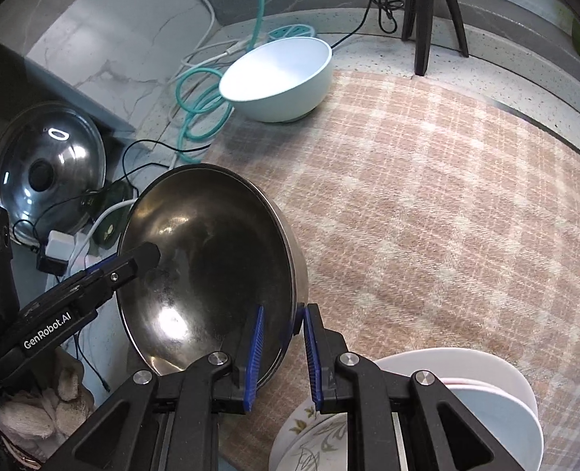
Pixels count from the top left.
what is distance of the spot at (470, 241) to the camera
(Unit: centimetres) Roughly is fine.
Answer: 14 cm, roughly.
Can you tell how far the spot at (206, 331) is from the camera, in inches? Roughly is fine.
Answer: It's roughly 6 in from the lens.
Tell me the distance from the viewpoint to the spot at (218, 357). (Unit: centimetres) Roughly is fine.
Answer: Close to 8 cm.
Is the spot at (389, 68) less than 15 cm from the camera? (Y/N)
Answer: N
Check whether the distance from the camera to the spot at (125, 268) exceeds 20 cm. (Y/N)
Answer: N
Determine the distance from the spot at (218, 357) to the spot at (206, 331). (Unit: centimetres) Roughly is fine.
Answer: Straight line: 10 cm.
